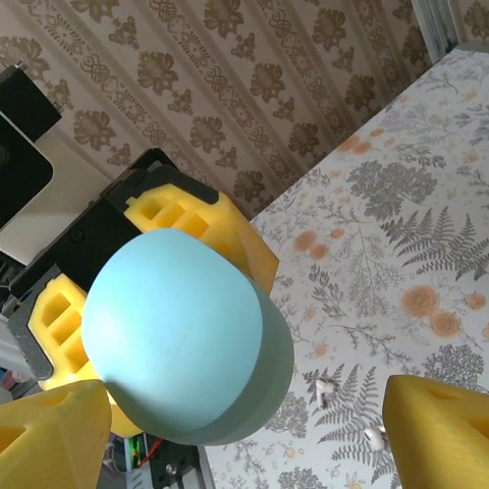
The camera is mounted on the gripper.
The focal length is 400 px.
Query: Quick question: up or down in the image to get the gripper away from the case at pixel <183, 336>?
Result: Down
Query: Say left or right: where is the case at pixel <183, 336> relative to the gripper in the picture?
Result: Left
